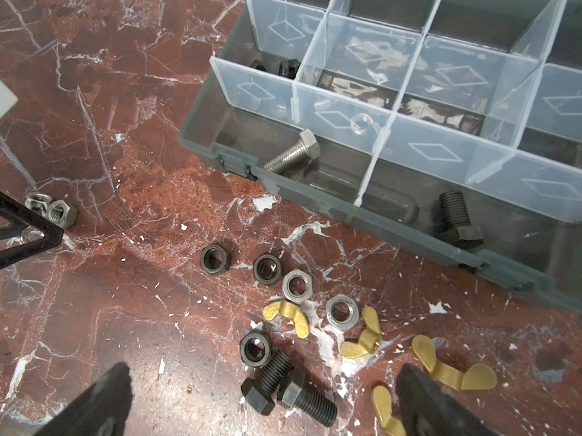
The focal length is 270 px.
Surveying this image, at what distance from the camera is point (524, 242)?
0.223m

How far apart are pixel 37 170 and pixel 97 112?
0.289 feet

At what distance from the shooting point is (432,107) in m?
0.253

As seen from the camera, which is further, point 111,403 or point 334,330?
point 334,330

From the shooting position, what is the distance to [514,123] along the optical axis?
7.66 inches

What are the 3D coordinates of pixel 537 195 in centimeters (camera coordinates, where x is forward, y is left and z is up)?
(20.5, -16.6, 1.4)

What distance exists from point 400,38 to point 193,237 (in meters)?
0.221

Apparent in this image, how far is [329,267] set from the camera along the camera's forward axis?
8.91 inches

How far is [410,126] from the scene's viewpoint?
0.192 metres

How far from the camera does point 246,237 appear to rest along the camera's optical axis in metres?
0.235

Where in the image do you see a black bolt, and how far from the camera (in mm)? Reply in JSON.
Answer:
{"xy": [459, 218], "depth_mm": 211}

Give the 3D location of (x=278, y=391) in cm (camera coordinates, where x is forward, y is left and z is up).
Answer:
(19.2, 1.0, -11.8)

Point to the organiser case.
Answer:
(507, 256)

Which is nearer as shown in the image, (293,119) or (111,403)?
(111,403)

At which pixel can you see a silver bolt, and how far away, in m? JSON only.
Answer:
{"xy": [291, 153], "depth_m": 0.232}

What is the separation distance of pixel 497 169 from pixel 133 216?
295 millimetres

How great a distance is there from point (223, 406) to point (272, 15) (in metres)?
0.307

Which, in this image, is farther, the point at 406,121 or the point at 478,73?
the point at 478,73

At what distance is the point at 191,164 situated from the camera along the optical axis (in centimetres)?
25.6

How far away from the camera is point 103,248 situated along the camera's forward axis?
0.239m
